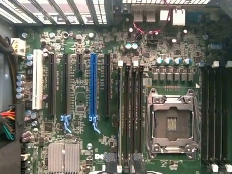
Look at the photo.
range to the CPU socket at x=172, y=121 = 29.6 cm.
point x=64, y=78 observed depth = 29.0 cm.
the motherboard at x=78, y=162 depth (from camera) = 29.3 cm.
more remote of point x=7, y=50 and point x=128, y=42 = Point x=128, y=42.
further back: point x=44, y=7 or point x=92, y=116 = Point x=92, y=116.
